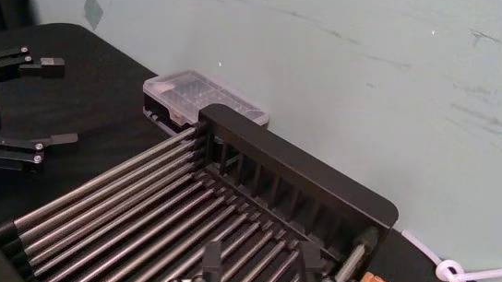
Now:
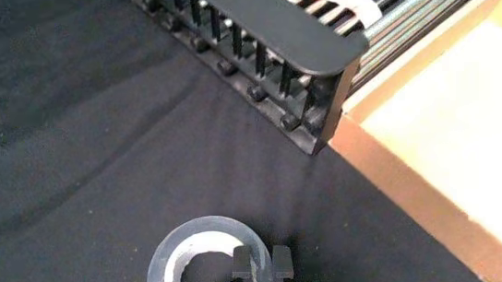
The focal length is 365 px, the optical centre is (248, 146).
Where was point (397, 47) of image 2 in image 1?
out of view
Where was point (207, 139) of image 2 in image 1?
out of view
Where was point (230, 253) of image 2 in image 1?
out of view
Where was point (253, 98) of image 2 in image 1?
out of view
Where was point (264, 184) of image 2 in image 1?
out of view
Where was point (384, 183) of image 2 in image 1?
out of view
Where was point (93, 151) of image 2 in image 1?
out of view
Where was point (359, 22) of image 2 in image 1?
out of view
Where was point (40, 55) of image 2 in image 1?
out of view
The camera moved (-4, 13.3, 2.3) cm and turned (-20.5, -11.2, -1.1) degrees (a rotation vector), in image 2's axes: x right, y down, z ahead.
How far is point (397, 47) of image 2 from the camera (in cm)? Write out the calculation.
Same point in image 1: out of view, so can't triangulate
Depth by eye ≈ 22.6 cm
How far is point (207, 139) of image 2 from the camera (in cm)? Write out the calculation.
Same point in image 1: out of view, so can't triangulate
Depth by eye ≈ 24.4 cm
